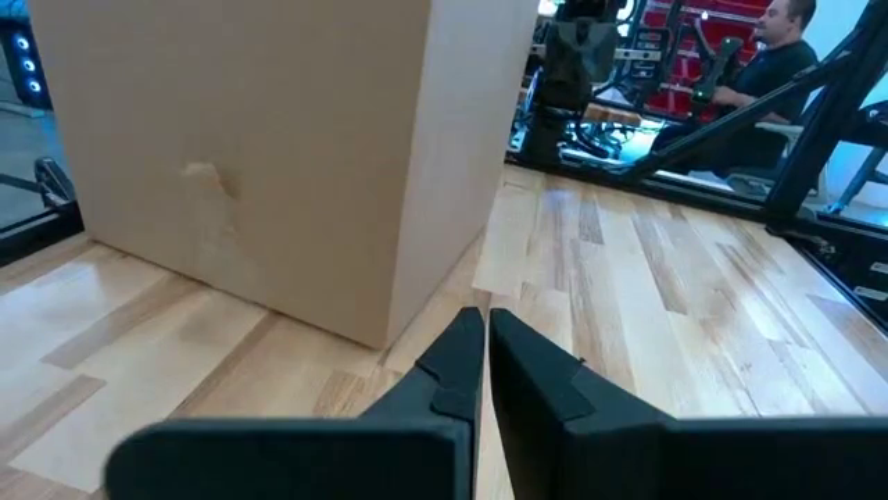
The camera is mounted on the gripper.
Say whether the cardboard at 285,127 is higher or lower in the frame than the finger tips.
The cardboard at 285,127 is higher in the frame.

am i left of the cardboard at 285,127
nope

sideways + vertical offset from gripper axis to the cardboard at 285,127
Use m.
It's 0.10 m left and 0.04 m up in the gripper's frame.

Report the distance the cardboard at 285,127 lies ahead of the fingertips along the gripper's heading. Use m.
0.15 m along the approach axis.

